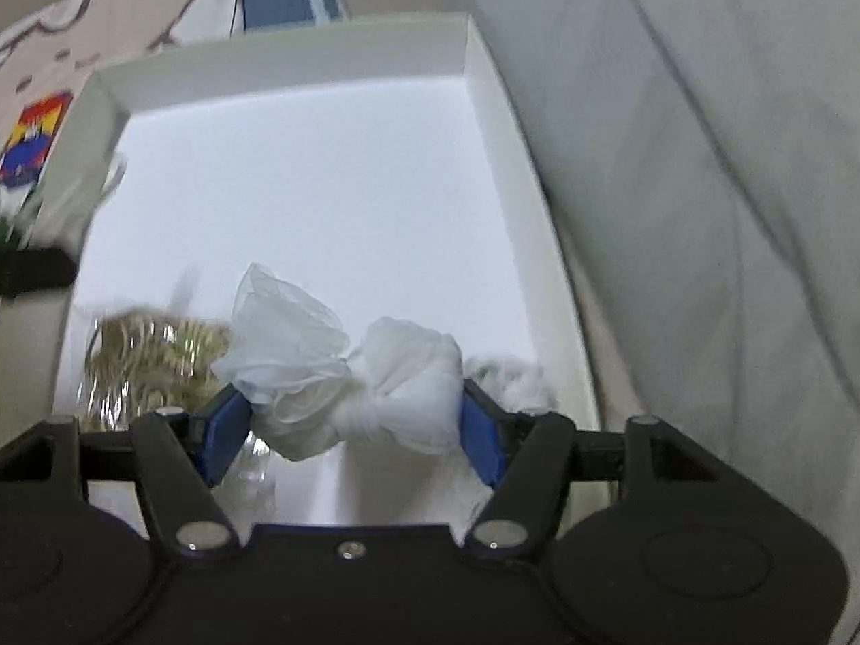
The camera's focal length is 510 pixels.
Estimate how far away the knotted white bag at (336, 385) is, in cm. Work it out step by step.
True size ~ 6.4 cm
Edges: (230, 346), (458, 430)
Size in the image = sqrt((458 - 230)**2 + (430 - 346)**2) = 243 px
Distance from the camera = focal length * true size / size in the image = 510 * 6.4 / 243 = 13.4 cm
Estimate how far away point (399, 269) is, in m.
0.263
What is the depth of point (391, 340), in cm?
13.1
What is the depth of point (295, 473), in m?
0.212
